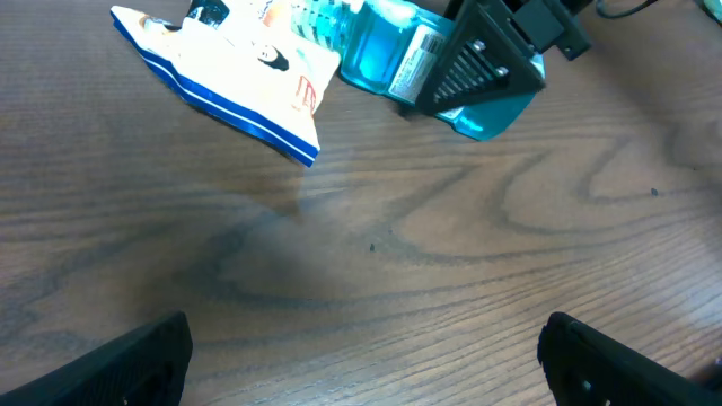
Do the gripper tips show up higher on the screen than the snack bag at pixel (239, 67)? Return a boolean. False
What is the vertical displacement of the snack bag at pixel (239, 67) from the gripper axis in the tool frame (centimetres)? 5.2 up
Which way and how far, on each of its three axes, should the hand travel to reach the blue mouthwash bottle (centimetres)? 1.6 right; 6.6 up; 19.6 forward
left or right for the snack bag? left
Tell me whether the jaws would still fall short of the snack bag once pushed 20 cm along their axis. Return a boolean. False
